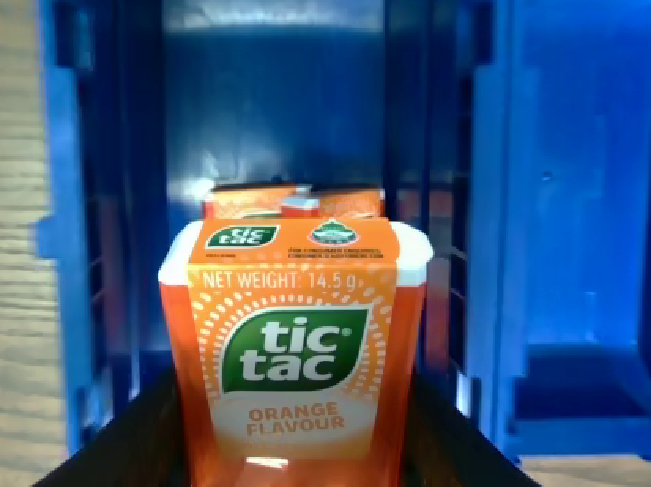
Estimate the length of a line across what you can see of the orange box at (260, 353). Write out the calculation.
Physical size ≈ 3.6 cm
Edges: (172, 353), (413, 353)
Size in pixels = 413 - 172 = 241 px
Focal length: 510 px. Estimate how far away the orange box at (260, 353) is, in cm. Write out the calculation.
Depth = focal length × physical size / size in pixels = 510 × 3.6 / 241 = 7.6 cm
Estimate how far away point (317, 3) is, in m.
0.185
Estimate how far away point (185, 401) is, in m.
0.078
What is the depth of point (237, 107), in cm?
18.8
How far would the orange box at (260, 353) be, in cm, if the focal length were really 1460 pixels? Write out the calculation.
Depth = focal length × physical size / size in pixels = 1460 × 3.6 / 241 = 21.8 cm
